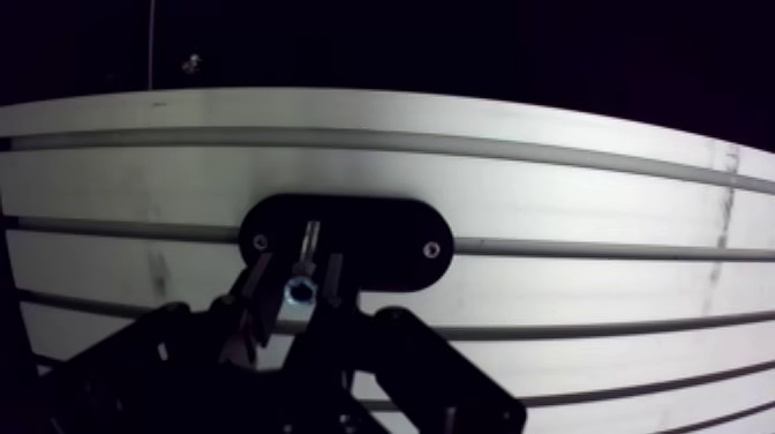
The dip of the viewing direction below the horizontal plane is 77°.
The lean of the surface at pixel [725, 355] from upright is 90°.
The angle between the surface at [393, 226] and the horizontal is 8°.
